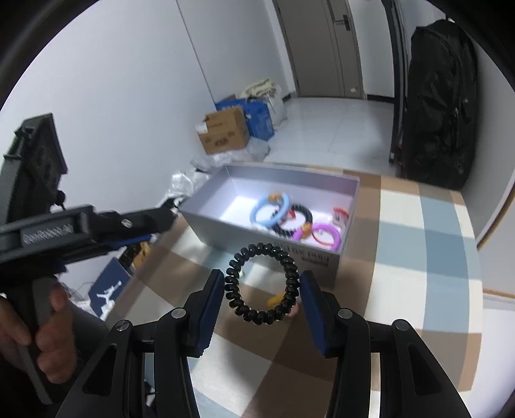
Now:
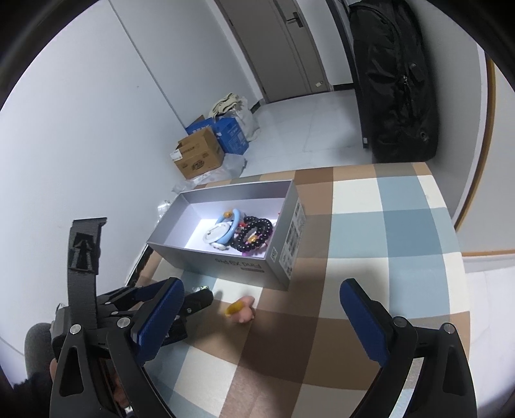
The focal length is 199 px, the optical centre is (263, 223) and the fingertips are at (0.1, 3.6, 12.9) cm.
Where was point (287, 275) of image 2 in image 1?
[336, 272]
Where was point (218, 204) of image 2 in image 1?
[263, 184]
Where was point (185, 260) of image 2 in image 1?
[212, 235]
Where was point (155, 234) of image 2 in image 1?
[190, 202]
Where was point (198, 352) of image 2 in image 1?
[224, 342]
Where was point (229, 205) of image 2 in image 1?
[276, 189]
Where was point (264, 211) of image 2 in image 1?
[316, 203]
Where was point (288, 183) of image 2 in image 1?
[353, 182]
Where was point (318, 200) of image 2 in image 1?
[366, 204]
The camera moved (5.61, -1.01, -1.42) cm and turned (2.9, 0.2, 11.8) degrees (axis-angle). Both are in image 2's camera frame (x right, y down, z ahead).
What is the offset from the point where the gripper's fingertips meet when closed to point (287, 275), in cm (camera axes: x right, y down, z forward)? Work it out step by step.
Match in image 1: (336, 272)
Lens distortion: too large to triangulate
Depth by eye ≈ 18.6 cm
Right of the camera ≈ 2.3 cm
Down from the camera ≈ 5.0 cm
Offset = (right, down, depth) - fingertips = (2.3, 5.0, 18.6) - (0.1, 3.6, 12.9) = (2.2, 1.4, 5.7) cm
Between the fingers? no
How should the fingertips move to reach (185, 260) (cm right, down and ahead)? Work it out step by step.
Match in image 1: (212, 235)
Lens distortion: too large to triangulate
Depth by eye ≈ 21.9 cm
Right of the camera ≈ -9.2 cm
Down from the camera ≈ 4.4 cm
Offset = (right, down, depth) - fingertips = (-9.2, 4.4, 21.9) - (0.1, 3.6, 12.9) = (-9.3, 0.8, 9.0) cm
Between the fingers? no
